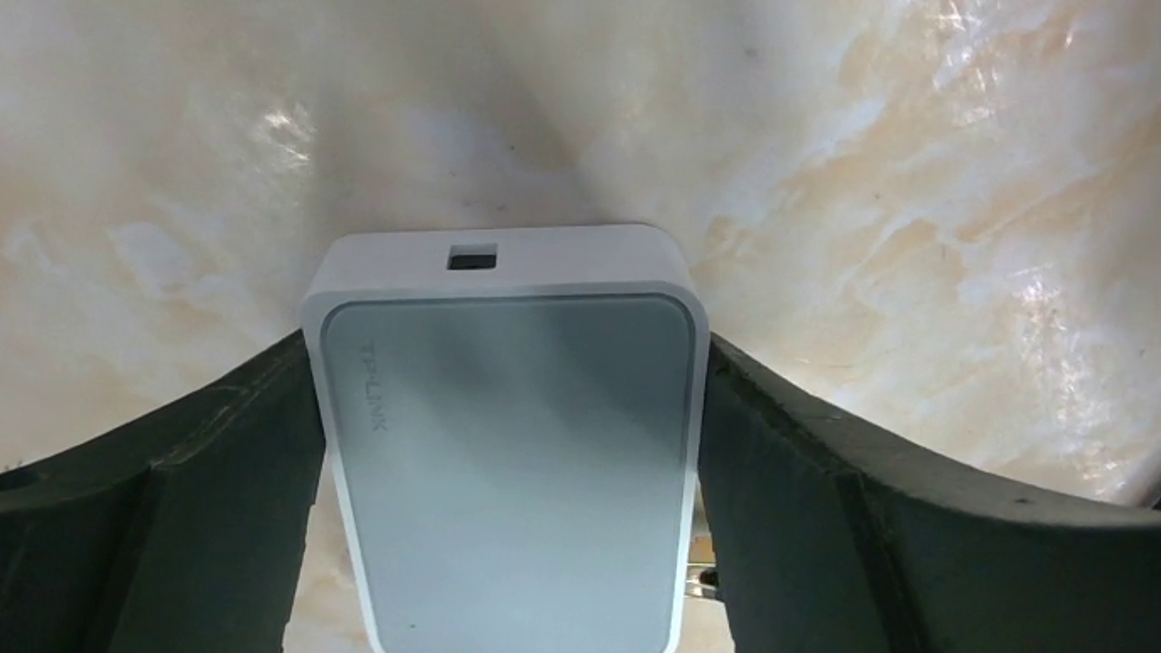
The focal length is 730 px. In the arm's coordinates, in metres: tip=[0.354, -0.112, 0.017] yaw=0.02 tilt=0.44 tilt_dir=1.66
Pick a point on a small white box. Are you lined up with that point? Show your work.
Small white box: at (505, 339)
Where the gripper would land: (504, 349)
Offset right in the picture ≈ 0.000 m
Offset up in the picture ≈ 0.017 m
Picture right, in the arm's axes = (cos(yaw), sin(yaw)) = (cos(0.02), sin(0.02)) = (1.000, 0.020)
Picture up, in the arm's axes = (-sin(yaw), cos(yaw)) = (-0.020, 1.000)
Move = offset right × picture right + offset up × picture up = 0.000 × (1.000, 0.020) + 0.017 × (-0.020, 1.000) = (0.000, 0.017) m
New position = tip + move = (0.354, -0.112) + (0.000, 0.017) = (0.354, -0.095) m
Length of the move = √(0.000² + 0.017²) = 0.017 m
Lined up (within 0.02 m)? 0.017 < 0.02, so yes
